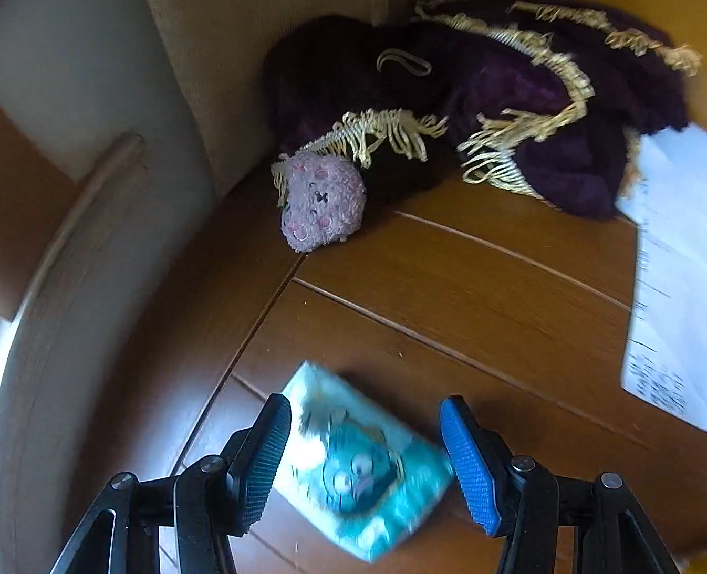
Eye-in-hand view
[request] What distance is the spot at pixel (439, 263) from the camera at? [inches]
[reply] 6.3 in
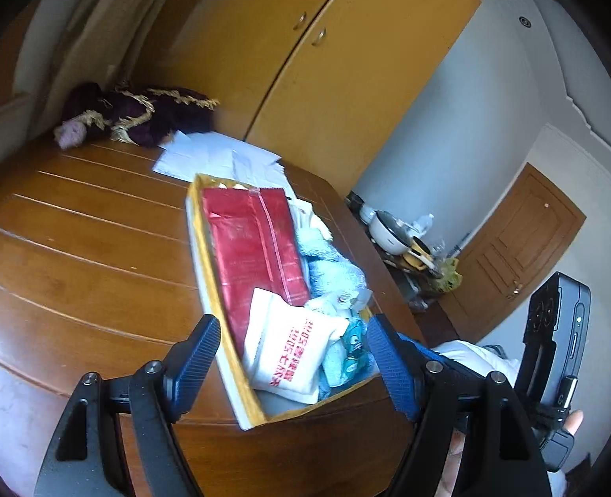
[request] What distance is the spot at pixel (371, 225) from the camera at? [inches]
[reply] 50.6 in
